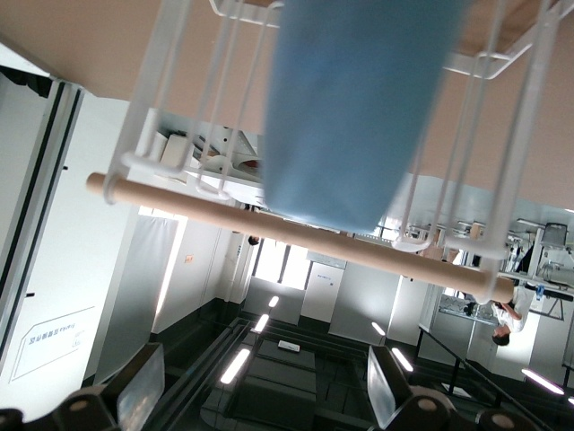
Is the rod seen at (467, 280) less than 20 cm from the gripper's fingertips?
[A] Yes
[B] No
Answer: A
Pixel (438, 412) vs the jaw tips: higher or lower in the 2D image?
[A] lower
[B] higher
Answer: A
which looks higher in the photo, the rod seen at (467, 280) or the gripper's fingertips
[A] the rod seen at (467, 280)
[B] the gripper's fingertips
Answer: A
